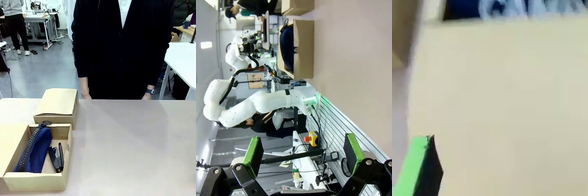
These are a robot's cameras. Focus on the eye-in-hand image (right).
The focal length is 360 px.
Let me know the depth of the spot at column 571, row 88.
26 cm
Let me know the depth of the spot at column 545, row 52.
28 cm
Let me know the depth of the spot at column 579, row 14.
28 cm
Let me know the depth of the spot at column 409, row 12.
40 cm
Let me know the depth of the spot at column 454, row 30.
30 cm
